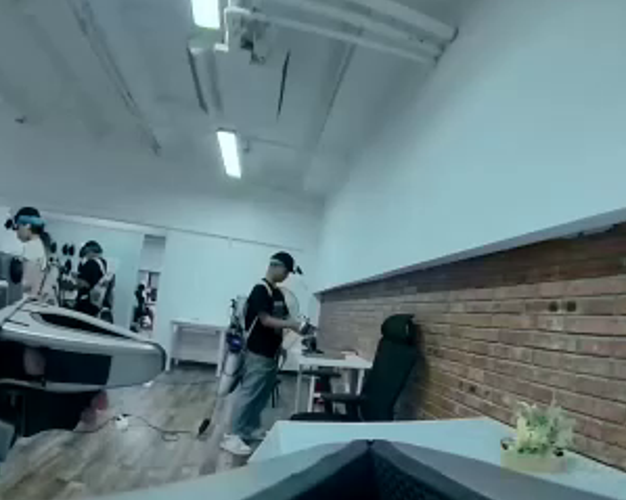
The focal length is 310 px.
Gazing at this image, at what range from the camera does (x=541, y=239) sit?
2.879 ft

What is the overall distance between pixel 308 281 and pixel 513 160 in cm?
406.8

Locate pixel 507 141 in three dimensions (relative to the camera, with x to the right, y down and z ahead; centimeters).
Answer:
(71.0, -43.1, 102.1)

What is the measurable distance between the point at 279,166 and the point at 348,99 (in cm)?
187.7

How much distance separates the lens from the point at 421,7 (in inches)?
70.66

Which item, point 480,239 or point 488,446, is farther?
point 480,239

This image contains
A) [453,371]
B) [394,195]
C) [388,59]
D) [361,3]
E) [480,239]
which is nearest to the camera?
[480,239]

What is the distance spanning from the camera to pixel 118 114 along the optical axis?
13.155 feet

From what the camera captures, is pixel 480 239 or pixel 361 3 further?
pixel 361 3

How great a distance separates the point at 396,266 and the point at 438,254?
49.8cm

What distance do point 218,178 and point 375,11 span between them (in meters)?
3.789

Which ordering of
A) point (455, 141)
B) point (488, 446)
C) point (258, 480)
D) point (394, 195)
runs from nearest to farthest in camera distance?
point (258, 480) < point (488, 446) < point (455, 141) < point (394, 195)

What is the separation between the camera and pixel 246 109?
3399 mm

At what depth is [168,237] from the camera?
4.847 meters

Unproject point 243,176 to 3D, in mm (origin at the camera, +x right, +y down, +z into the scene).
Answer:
(-1092, -1146, 5006)

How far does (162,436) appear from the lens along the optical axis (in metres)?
2.184

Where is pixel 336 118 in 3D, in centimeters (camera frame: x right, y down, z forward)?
(21.0, -139.9, 326.4)

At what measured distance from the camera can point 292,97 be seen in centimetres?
316.3

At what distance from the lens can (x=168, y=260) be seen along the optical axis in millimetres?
4798

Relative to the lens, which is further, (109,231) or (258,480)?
(109,231)

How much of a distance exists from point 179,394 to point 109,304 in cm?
124.5

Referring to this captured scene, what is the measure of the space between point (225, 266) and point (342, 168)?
89.33 inches

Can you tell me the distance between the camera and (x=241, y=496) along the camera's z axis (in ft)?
0.229
